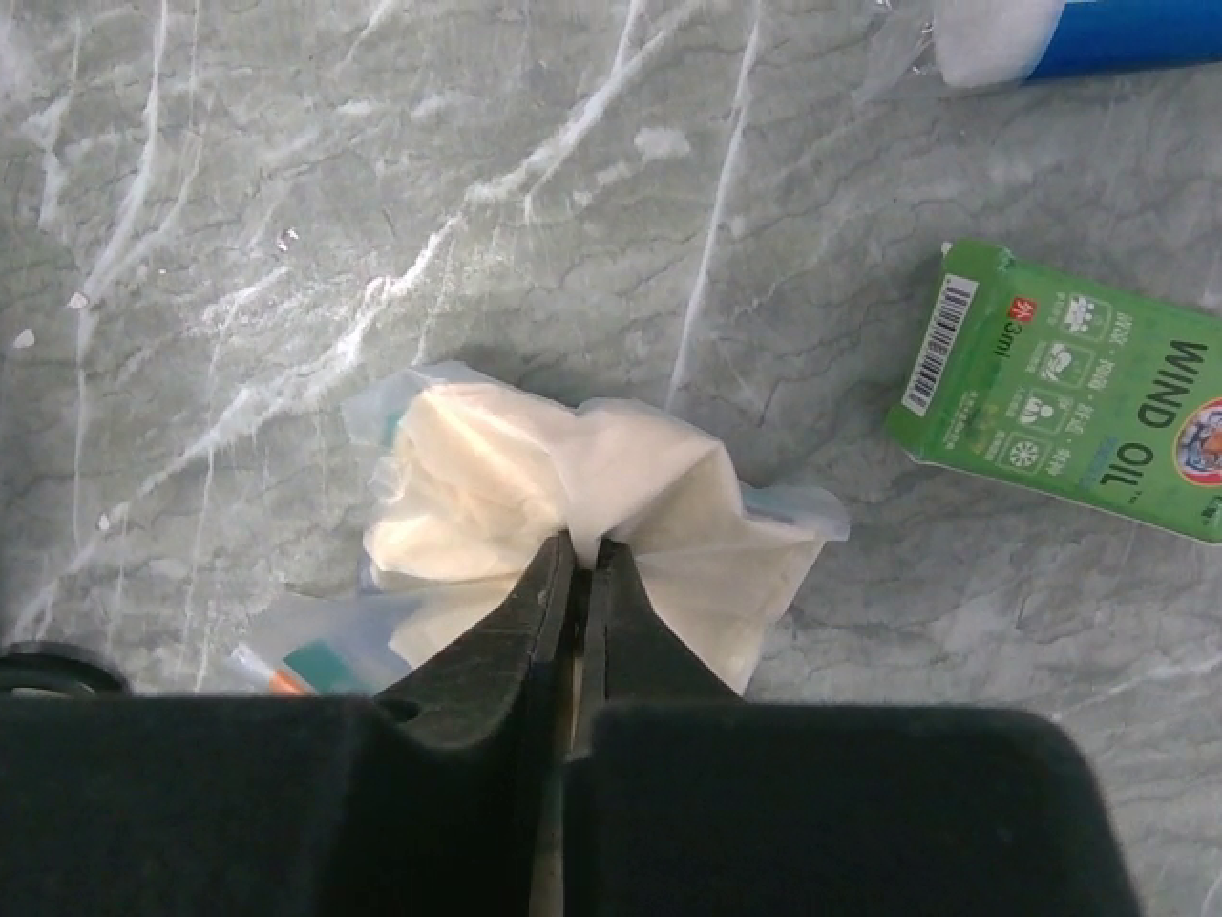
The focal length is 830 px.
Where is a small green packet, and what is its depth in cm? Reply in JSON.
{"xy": [1096, 396], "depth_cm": 12.8}
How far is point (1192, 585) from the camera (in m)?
0.156
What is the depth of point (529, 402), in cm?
14.1
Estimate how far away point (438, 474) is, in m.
0.147
